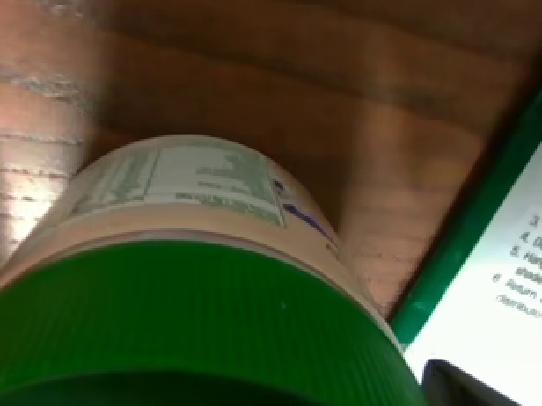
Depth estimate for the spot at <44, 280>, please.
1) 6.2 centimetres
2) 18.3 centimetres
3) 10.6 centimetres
1
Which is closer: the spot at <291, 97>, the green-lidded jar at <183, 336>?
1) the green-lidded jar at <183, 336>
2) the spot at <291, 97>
1
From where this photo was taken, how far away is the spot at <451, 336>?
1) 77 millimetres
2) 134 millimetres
2
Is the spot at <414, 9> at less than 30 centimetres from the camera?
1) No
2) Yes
2
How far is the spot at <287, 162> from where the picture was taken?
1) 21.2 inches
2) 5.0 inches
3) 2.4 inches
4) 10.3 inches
2
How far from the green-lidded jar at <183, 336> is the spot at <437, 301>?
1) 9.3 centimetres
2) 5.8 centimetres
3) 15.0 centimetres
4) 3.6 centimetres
1
